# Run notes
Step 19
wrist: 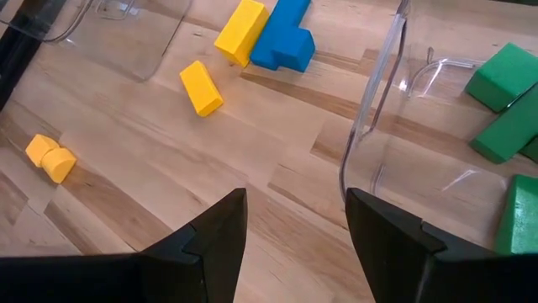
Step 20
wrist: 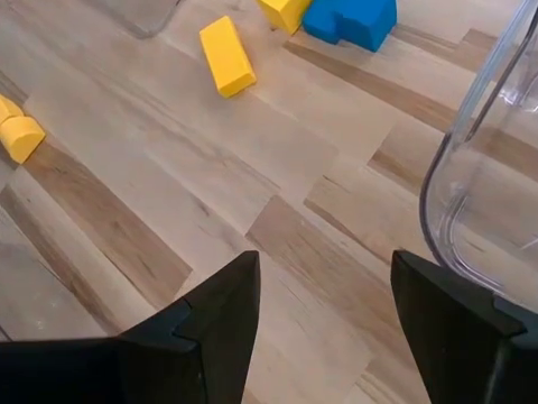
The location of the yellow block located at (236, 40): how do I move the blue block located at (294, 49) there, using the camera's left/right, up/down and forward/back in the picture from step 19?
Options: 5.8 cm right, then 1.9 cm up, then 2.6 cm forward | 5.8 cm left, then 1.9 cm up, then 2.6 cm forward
5.8 cm left, then 1.9 cm up, then 2.6 cm forward
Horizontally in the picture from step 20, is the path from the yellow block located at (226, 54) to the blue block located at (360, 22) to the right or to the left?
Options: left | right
right
